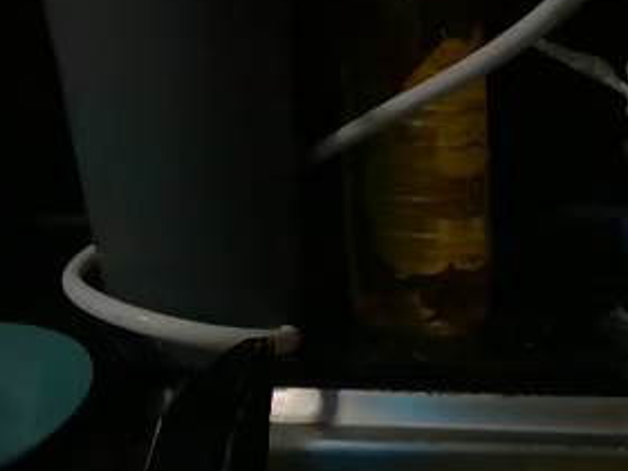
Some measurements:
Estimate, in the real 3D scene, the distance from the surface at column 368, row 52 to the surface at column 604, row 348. about 7.7 inches
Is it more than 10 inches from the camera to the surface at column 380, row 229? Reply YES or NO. YES
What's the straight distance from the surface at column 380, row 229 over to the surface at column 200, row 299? about 4.2 inches
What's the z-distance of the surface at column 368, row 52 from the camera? about 18.7 inches
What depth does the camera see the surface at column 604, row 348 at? about 18.1 inches
